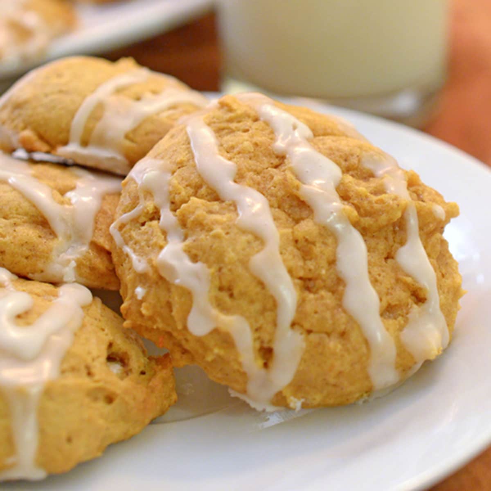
Quick one: is the pumpkin cookie @ <285, 255> under 5in wide?
Answer: Yes.
How far does the camera sit from the pumpkin cookie @ <285, 255>?
Answer: 7.2in.
